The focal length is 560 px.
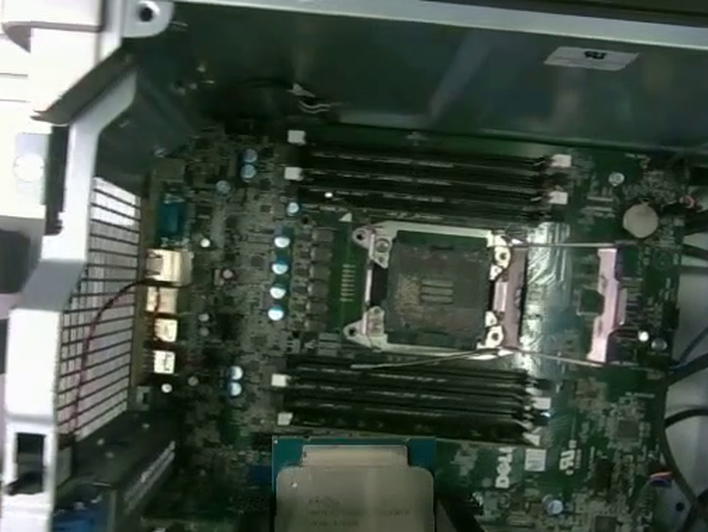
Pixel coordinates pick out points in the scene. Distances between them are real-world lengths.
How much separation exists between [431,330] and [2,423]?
0.875 ft

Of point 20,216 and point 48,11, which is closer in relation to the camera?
point 48,11

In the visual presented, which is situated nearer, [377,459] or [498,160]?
[377,459]

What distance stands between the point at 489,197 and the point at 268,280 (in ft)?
0.45

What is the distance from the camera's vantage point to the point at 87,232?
18.5 cm

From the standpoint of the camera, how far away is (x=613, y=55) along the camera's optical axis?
0.22m

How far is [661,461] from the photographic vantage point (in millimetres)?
334

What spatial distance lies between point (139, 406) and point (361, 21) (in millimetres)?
220

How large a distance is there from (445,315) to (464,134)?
0.348 feet

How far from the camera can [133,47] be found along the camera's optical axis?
182 mm

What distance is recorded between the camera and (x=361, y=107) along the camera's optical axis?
30.8 centimetres

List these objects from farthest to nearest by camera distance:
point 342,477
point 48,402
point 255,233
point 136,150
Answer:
1. point 255,233
2. point 136,150
3. point 48,402
4. point 342,477

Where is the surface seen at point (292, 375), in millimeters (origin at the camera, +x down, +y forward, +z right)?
(63, 314, -36)

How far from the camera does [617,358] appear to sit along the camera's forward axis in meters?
0.34

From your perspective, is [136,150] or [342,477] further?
[136,150]

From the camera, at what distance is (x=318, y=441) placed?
5.80 inches

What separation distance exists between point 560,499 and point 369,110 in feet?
0.83

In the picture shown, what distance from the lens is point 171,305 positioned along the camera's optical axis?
0.29m

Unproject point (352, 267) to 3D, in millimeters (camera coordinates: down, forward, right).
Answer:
(1, 326, -1)

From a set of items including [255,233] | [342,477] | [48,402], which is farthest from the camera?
[255,233]

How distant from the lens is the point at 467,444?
1.073 feet

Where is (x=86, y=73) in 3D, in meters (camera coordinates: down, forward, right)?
(-0.061, 0.174, -0.085)

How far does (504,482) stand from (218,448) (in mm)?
172
